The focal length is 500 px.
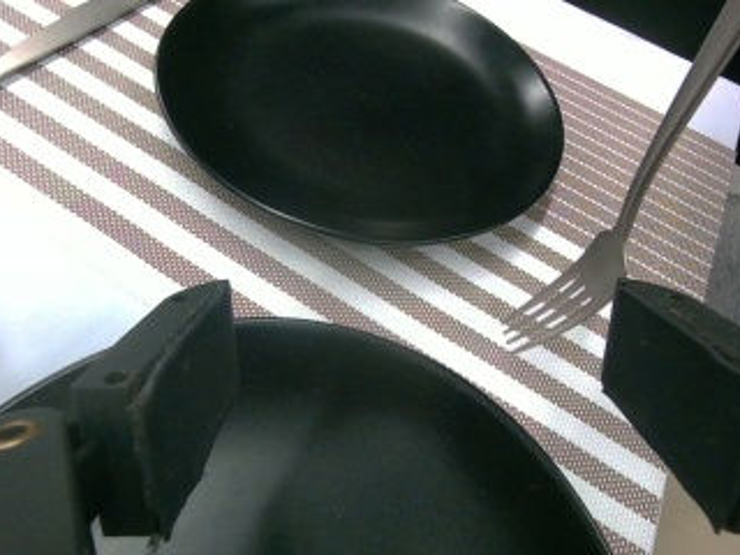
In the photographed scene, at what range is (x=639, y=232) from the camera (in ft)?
0.908

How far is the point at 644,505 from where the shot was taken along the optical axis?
0.197 metres

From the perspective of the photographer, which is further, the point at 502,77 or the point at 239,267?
the point at 502,77

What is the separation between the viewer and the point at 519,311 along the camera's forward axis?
23.4 centimetres

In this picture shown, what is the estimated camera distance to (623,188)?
29.4 cm

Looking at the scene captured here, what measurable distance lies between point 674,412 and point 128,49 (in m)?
0.305

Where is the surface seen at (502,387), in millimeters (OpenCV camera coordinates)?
(56, 47, 212)

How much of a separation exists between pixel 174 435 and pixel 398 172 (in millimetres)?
201

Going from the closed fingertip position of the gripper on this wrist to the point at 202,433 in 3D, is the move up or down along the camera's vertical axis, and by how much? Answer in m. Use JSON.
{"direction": "down", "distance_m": 0.018}

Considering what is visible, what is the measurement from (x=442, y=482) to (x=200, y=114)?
19.2 centimetres

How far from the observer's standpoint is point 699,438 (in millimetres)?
68

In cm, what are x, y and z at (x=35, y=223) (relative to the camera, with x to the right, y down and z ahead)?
(-14.0, -2.3, 21.0)

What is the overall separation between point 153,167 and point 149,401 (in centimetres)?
19.8

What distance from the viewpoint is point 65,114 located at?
243 millimetres

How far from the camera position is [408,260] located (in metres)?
0.237

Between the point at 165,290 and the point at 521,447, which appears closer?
the point at 521,447

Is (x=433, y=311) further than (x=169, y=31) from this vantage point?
No

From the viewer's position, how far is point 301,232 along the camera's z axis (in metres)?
0.233

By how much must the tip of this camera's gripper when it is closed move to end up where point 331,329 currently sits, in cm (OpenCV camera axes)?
(-2.3, 1.0, 5.7)

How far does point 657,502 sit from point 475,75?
243mm

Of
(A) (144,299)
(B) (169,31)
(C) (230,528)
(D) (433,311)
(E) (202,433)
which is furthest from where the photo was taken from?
(B) (169,31)

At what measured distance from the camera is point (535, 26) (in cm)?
37.1

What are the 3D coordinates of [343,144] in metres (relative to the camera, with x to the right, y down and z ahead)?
(-0.014, -0.068, 0.257)

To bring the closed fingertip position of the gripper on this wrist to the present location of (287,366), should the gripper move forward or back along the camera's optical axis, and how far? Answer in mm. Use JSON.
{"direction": "forward", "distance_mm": 55}

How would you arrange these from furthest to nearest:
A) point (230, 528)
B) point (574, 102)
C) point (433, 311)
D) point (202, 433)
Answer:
point (574, 102) → point (433, 311) → point (230, 528) → point (202, 433)

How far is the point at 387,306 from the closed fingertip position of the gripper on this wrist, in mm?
108
